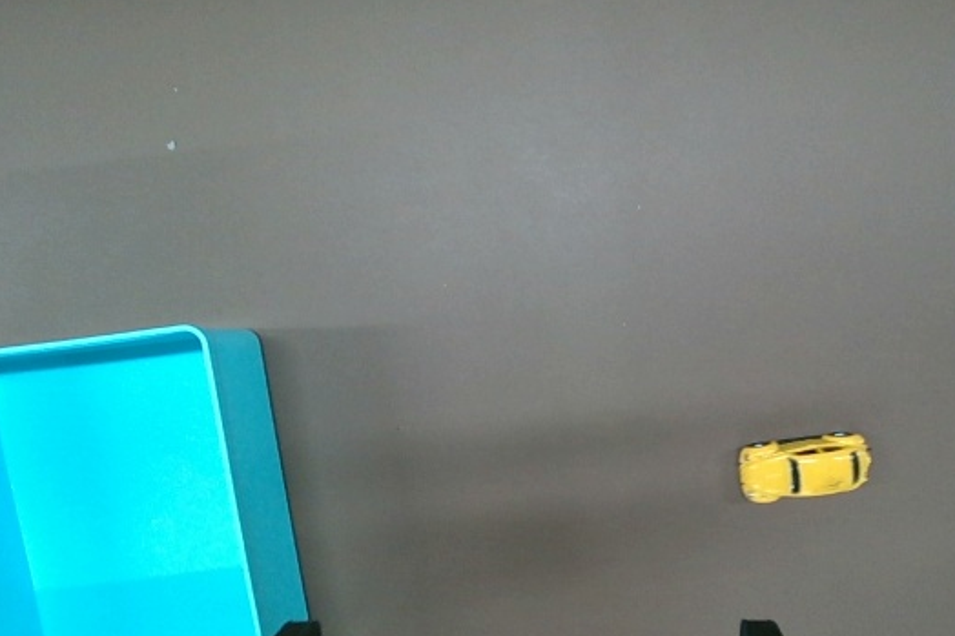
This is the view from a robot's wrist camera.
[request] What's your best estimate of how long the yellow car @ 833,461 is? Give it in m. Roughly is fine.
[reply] It's about 0.10 meters long.
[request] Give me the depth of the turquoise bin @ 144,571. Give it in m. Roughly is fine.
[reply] The camera is 0.58 meters from the turquoise bin @ 144,571.
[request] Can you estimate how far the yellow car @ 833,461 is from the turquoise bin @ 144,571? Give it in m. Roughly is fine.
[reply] My estimate is 0.56 meters.
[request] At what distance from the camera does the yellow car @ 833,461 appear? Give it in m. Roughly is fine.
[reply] Close to 0.52 meters.
